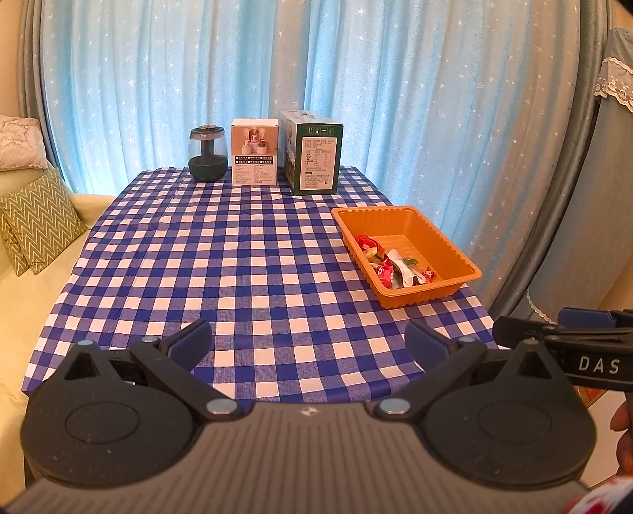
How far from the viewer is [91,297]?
0.428 m

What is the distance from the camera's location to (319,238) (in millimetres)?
647

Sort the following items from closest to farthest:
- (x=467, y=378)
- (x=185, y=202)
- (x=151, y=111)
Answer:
(x=467, y=378) → (x=185, y=202) → (x=151, y=111)

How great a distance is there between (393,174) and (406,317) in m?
0.793

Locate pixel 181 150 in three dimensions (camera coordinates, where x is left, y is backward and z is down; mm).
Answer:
(537, -1121, -422)

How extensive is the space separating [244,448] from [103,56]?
1522 millimetres

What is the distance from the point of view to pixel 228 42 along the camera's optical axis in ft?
2.771

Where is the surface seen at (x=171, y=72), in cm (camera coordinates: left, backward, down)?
(53.7, -91.8, -70.0)

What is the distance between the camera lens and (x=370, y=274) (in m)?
0.456

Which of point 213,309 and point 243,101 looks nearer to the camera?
point 213,309

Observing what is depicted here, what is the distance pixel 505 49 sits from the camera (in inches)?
29.30

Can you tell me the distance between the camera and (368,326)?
44.9 cm

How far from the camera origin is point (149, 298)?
45.4 centimetres

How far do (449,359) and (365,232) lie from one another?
590 millimetres

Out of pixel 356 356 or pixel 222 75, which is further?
pixel 222 75

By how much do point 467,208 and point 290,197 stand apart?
86.5cm

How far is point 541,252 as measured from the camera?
1075mm

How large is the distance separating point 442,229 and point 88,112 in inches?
69.28

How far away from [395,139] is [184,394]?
44.82 inches

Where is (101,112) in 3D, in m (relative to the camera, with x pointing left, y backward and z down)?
(0.974, -1.024, -0.646)

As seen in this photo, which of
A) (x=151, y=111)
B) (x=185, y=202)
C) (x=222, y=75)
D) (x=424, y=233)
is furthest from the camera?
(x=151, y=111)

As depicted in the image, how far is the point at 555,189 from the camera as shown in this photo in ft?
3.115

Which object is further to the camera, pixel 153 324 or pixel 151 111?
pixel 151 111
